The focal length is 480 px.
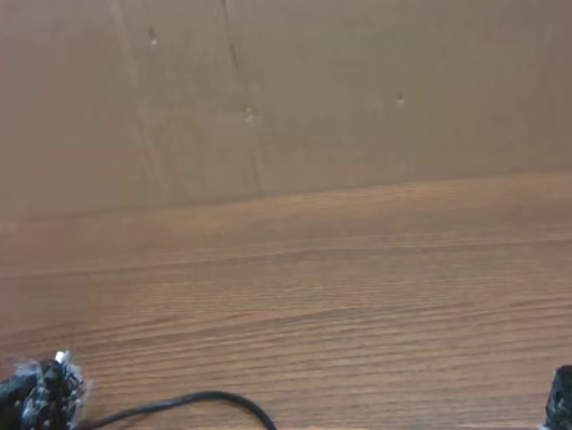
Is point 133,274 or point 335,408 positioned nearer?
point 335,408

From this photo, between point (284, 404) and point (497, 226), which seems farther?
point (497, 226)

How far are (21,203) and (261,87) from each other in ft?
1.365

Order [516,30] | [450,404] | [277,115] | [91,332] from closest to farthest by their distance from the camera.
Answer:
[450,404]
[91,332]
[516,30]
[277,115]

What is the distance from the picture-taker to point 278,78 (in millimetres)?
593

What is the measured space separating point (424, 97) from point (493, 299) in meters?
0.284

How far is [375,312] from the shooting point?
399 mm

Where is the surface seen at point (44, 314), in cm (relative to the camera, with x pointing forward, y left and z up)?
(49.6, 24.2, -10.0)

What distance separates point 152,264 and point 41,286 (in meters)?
0.124

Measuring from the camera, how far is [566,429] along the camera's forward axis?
8.5cm

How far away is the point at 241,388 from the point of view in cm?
35.3

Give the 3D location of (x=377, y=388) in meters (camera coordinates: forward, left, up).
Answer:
(0.327, -0.064, -0.120)

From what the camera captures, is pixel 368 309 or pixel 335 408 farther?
pixel 368 309

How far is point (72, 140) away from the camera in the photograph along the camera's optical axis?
67.8cm

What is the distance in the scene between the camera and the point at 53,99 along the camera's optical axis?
0.655 meters

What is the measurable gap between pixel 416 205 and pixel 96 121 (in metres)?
0.438

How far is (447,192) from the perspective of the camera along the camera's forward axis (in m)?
0.577

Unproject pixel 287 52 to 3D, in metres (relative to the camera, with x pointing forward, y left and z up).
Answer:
(0.577, -0.003, 0.196)

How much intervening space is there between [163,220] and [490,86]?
17.66 inches

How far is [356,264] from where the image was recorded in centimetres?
47.2

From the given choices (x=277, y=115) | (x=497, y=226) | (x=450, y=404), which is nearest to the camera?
(x=450, y=404)

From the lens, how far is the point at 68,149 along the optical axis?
26.97 inches

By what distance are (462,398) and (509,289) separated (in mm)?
128
